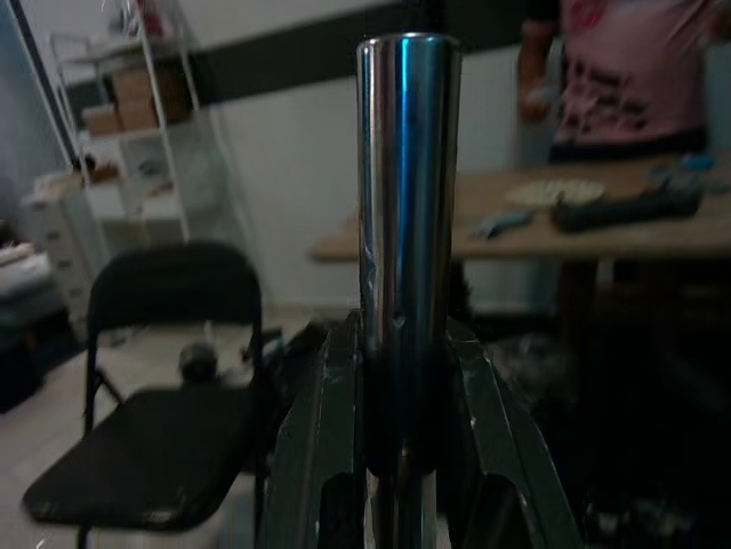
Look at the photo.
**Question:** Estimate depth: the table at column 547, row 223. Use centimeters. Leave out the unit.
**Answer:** 72.8

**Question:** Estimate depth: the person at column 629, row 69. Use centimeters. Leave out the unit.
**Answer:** 98.2

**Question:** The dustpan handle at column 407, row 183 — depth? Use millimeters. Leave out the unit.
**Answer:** 76

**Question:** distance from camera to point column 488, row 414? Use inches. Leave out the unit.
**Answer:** 2.9

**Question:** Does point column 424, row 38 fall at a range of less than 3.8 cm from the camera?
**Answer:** no

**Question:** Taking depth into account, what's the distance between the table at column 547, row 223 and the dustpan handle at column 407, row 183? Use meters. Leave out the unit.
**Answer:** 0.711

